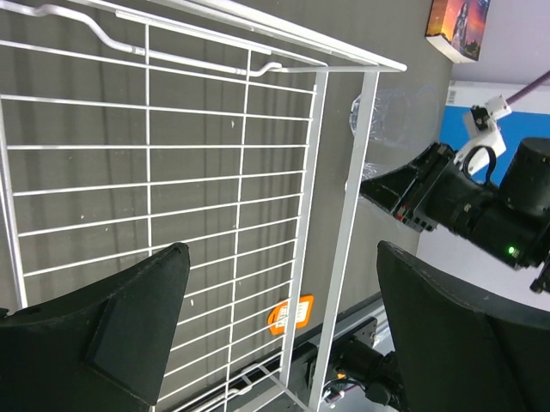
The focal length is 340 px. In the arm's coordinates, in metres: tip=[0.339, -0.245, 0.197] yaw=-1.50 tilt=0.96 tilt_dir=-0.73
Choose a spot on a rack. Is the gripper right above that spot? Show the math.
Rack: pixel (121, 173)
Going straight down, the gripper lands at: (126, 190)
Error right in the image ≈ -0.002 m
Error up in the image ≈ 0.014 m
Image right, in the arm's axes = (cos(yaw), sin(yaw)) = (cos(-1.50), sin(-1.50)) = (0.071, -0.997)
Image up, in the arm's axes = (-sin(yaw), cos(yaw)) = (0.997, 0.071)
Move = error right × image right + error up × image up = -0.002 × (0.071, -0.997) + 0.014 × (0.997, 0.071) = (0.014, 0.003) m
Goal = tip + move = (0.339, -0.245) + (0.014, 0.003) = (0.353, -0.242) m
Length of the move = √(0.014² + 0.003²) = 0.014 m
Lined up (within 0.02 m)? 0.014 < 0.02, so yes
